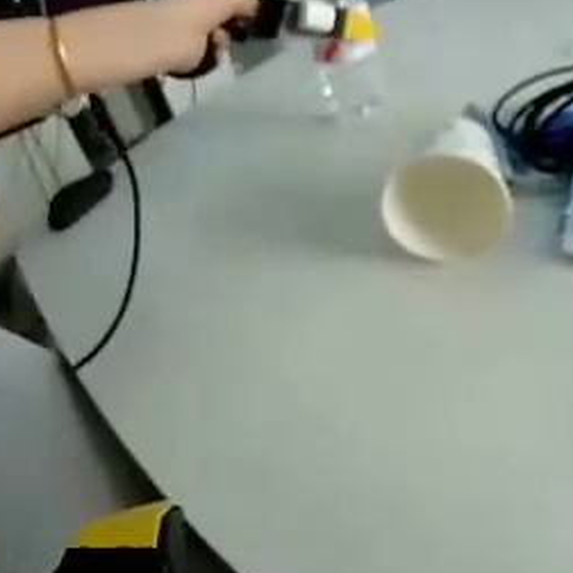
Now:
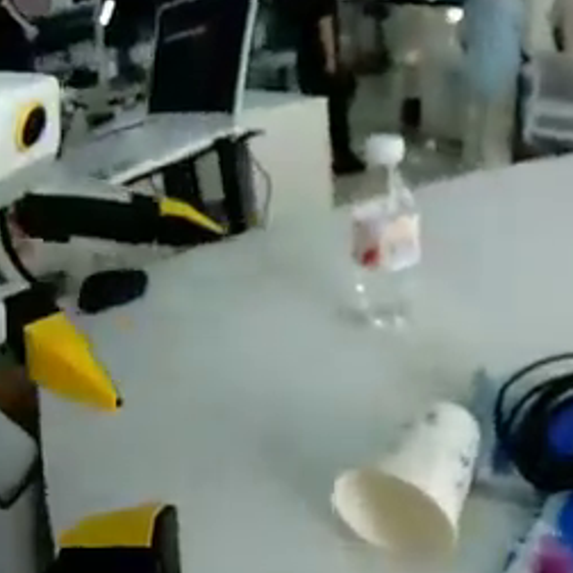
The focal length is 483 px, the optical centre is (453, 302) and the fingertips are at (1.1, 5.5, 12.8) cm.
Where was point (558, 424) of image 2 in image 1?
[554, 124]
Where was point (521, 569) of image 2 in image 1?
out of view
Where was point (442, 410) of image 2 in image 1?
[454, 121]
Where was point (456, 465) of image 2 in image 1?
[486, 152]
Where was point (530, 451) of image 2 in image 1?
[539, 145]
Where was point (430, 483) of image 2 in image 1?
[475, 155]
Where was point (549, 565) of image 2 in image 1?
out of view
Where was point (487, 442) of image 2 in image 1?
[498, 150]
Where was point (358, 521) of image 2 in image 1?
[409, 235]
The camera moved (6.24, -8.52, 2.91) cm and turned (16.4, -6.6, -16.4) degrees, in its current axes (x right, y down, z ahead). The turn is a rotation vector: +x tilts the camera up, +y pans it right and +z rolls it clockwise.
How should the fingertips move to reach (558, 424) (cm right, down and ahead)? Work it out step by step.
In image 1: (554, 124)
Lens distortion: too large to triangulate
Depth by eye ≈ 32.7 cm
Right of the camera ≈ 7.4 cm
Down from the camera ≈ 8.5 cm
From the fingertips = (right, down, depth) - fingertips = (7.4, 8.5, 32.7) - (1.1, 5.5, 12.8) = (6.3, 3.0, 19.9) cm
Would closing now pinch that exact spot? no
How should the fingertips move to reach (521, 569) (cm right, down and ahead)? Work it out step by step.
In image 1: out of view, so can't triangulate
Depth by eye ≈ 23.2 cm
Right of the camera ≈ 3.7 cm
Down from the camera ≈ 14.5 cm
From the fingertips = (right, down, depth) - fingertips = (3.7, 14.5, 23.2) - (1.1, 5.5, 12.8) = (2.6, 9.0, 10.4) cm
Would closing now pinch that exact spot? no
